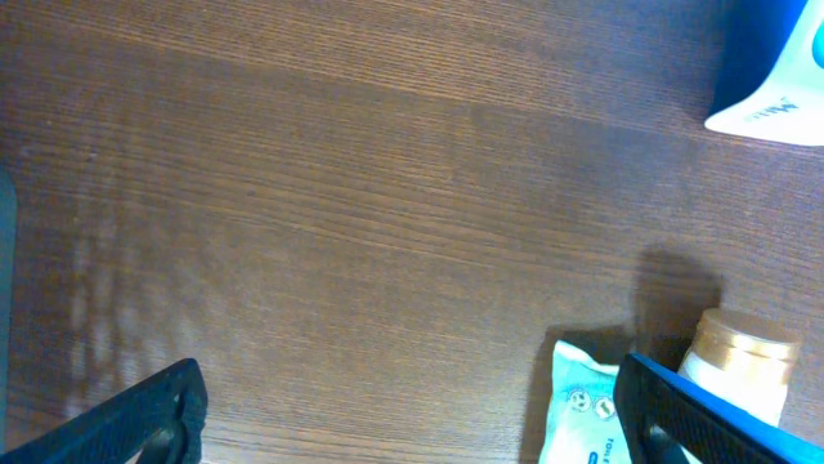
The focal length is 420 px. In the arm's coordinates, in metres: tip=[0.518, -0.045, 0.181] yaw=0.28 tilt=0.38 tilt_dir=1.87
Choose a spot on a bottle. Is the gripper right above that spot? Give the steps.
Bottle: at (742, 355)
Spot straight below the gripper: (413, 260)
Error right in the image ≈ 0.193 m
Error up in the image ≈ -0.046 m
Image right, in the arm's axes = (cos(yaw), sin(yaw)) = (cos(0.28), sin(0.28)) = (0.961, 0.276)
Image up, in the arm's axes = (-sin(yaw), cos(yaw)) = (-0.276, 0.961)
Move = error right × image right + error up × image up = 0.193 × (0.961, 0.276) + (-0.046) × (-0.276, 0.961) = (0.198, 0.009) m
Goal = tip + move = (0.518, -0.045) + (0.198, 0.009) = (0.716, -0.036) m
Length of the move = √(0.198² + 0.009²) = 0.198 m
Lined up (within 0.02 m)? 0.198 ≥ 0.02, so no
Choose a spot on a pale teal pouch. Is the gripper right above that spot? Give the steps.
Pale teal pouch: at (585, 436)
Spot straight below the gripper: (413, 260)
Error right in the image ≈ 0.114 m
Error up in the image ≈ -0.111 m
Image right, in the arm's axes = (cos(yaw), sin(yaw)) = (cos(0.28), sin(0.28)) = (0.961, 0.276)
Image up, in the arm's axes = (-sin(yaw), cos(yaw)) = (-0.276, 0.961)
Move = error right × image right + error up × image up = 0.114 × (0.961, 0.276) + (-0.111) × (-0.276, 0.961) = (0.140, -0.075) m
Goal = tip + move = (0.518, -0.045) + (0.140, -0.075) = (0.658, -0.120) m
Length of the move = √(0.140² + (-0.075)²) = 0.159 m
Lined up (within 0.02 m)? 0.159 ≥ 0.02, so no
